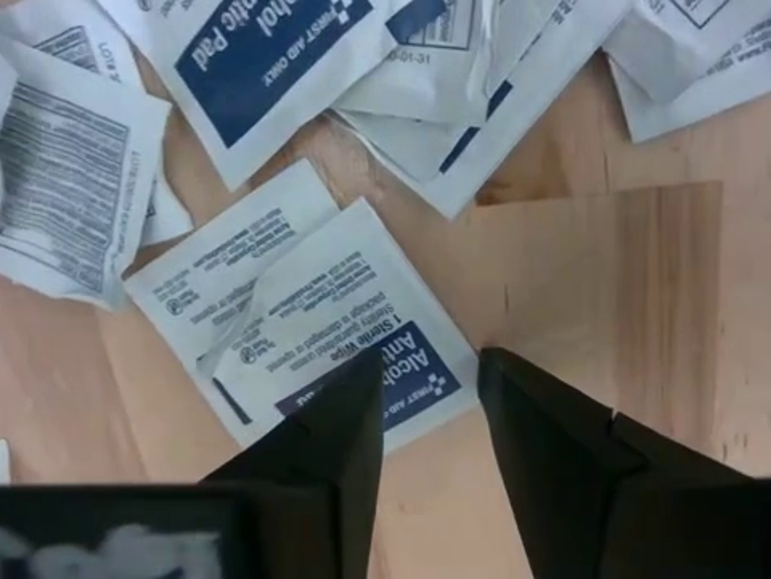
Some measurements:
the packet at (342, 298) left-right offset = Left 2 cm
